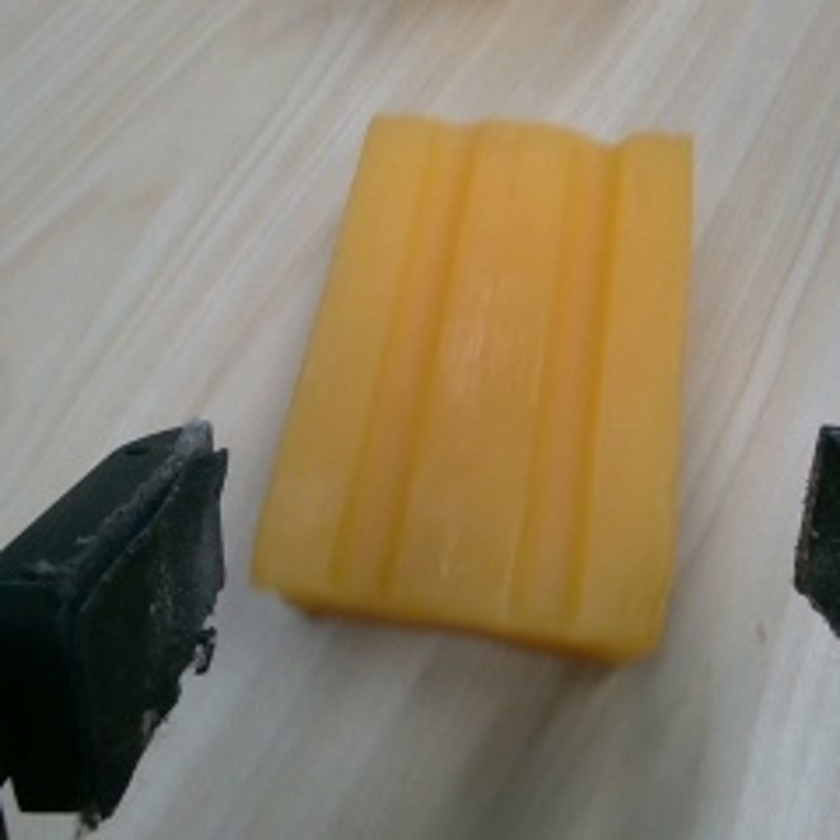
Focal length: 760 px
Prompt: What's the camera's distance to the orange block at pixel 491,372? Tell me briefly.
Response: 139 millimeters or so.

Prompt: is the orange block at pixel 491,372 over 200 millimeters wide
(Y/N)
Response: N.

